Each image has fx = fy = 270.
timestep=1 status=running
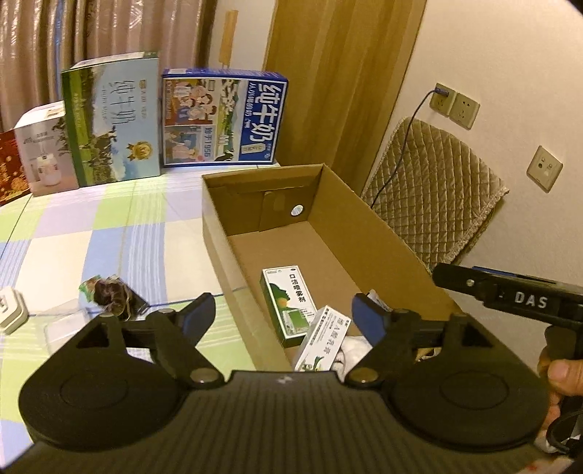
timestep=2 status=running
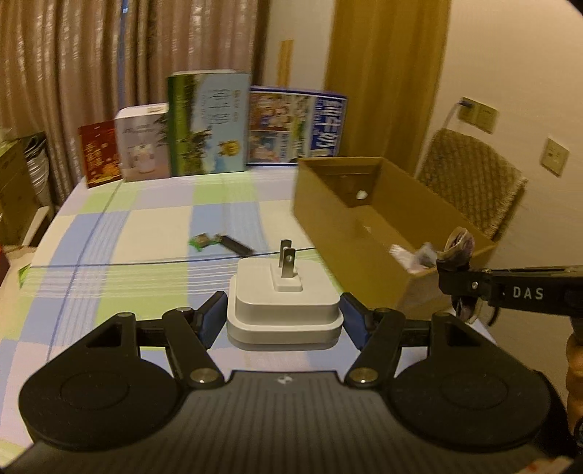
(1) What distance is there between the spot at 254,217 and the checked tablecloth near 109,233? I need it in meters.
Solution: 0.31 metres
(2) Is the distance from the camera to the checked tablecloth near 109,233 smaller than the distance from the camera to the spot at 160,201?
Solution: yes
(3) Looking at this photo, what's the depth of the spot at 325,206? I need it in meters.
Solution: 0.44 metres
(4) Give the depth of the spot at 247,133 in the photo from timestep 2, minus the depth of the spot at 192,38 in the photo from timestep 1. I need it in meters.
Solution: -0.39 metres
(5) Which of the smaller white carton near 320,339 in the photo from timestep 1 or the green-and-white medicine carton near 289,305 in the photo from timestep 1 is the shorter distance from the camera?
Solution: the smaller white carton
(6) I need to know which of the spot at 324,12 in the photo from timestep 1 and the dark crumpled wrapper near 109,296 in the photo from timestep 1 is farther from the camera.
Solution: the spot at 324,12 in the photo from timestep 1
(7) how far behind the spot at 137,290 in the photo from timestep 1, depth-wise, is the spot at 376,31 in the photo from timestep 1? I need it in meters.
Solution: 0.26 metres
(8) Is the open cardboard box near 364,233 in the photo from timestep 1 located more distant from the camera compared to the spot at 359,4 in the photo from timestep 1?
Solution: no
